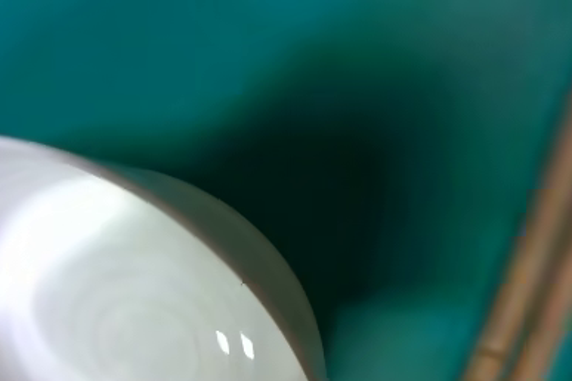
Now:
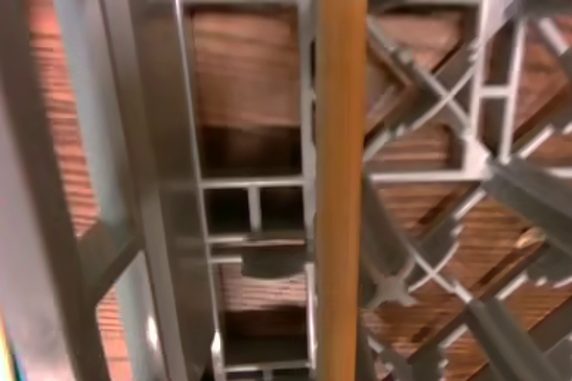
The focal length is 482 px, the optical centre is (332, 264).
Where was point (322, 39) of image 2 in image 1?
moved
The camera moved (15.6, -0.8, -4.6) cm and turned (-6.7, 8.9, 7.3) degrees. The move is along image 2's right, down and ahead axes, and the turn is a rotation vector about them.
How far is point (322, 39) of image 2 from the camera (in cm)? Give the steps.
Match in image 1: it moved, so can't triangulate
Estimated depth ≈ 6.9 cm
